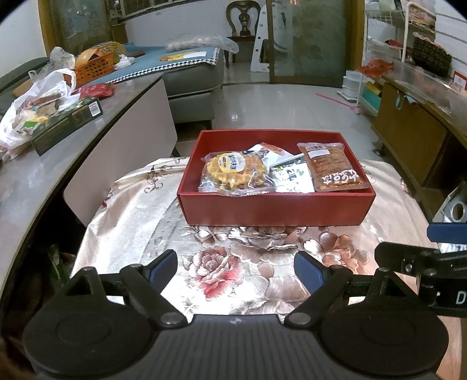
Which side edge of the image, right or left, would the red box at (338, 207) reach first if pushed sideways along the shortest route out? right
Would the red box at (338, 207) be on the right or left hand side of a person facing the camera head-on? left
